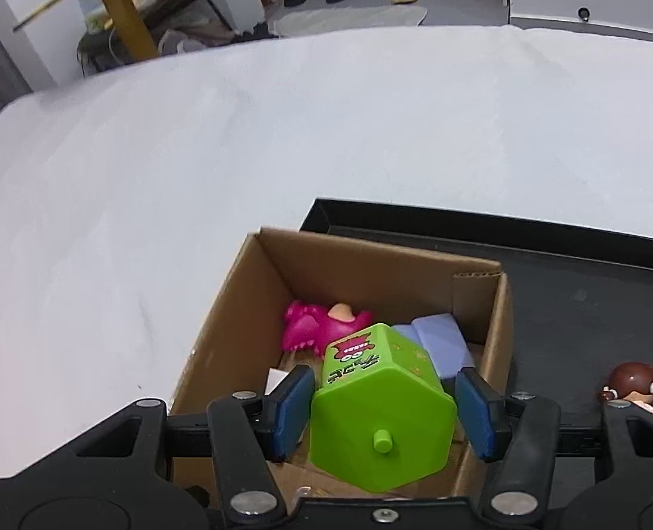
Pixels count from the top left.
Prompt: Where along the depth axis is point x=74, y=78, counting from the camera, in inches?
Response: Approx. 59.3 inches

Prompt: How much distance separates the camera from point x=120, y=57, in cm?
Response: Approx. 135.9 centimeters

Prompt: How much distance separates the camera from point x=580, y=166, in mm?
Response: Approx. 360 millimeters

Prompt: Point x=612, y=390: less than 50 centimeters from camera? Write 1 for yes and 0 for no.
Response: 1

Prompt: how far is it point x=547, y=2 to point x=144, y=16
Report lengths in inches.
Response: Approx. 54.9 inches

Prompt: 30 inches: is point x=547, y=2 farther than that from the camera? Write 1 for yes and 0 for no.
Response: 1

